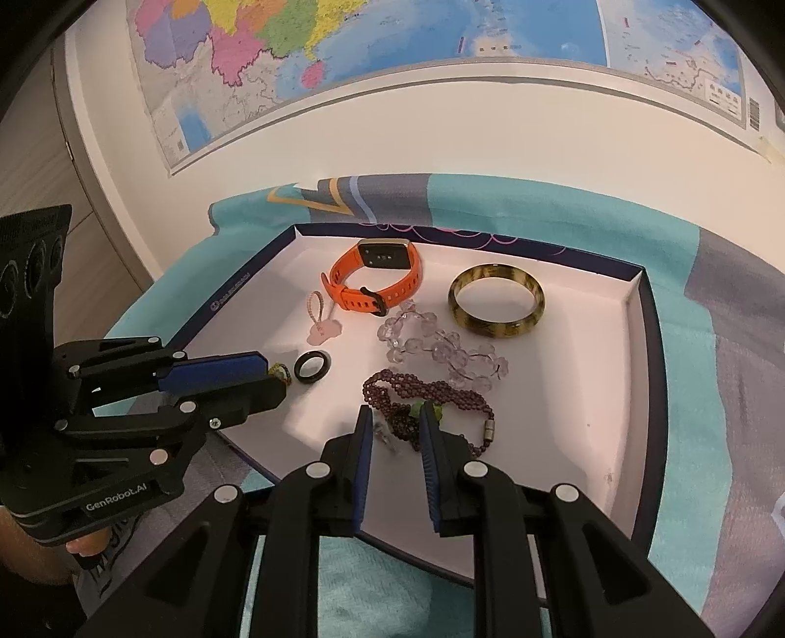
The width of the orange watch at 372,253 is 7 centimeters.
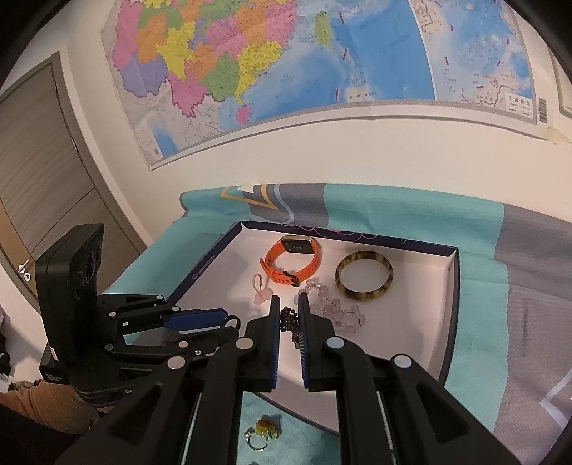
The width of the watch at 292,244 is 7 centimeters.
